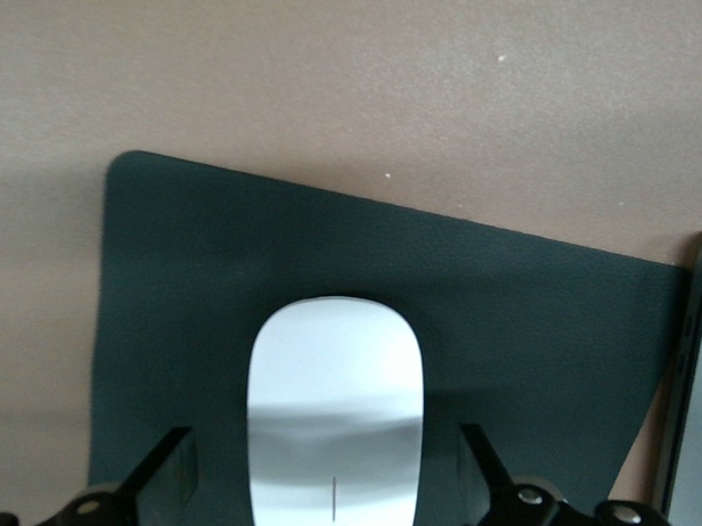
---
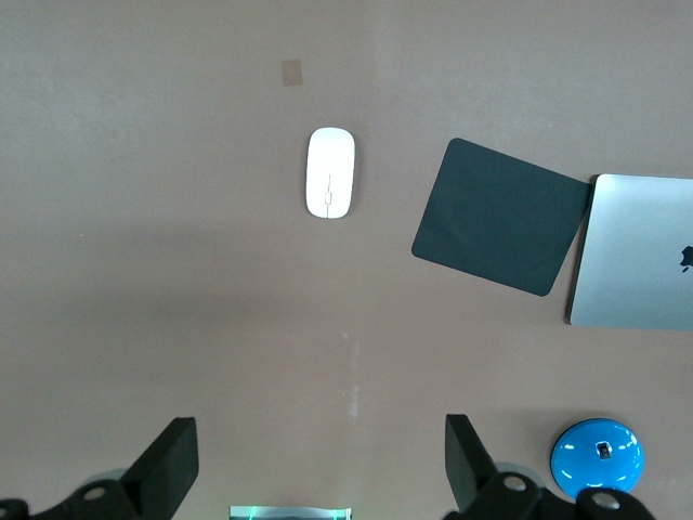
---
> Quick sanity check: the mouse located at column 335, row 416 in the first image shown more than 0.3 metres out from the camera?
nope
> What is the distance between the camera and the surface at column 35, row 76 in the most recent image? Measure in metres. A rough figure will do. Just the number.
0.51
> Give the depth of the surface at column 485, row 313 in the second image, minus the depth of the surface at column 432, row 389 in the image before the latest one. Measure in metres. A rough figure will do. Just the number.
0.43
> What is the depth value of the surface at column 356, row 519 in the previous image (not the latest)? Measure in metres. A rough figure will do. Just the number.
0.15
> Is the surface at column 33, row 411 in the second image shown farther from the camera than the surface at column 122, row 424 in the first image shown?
yep
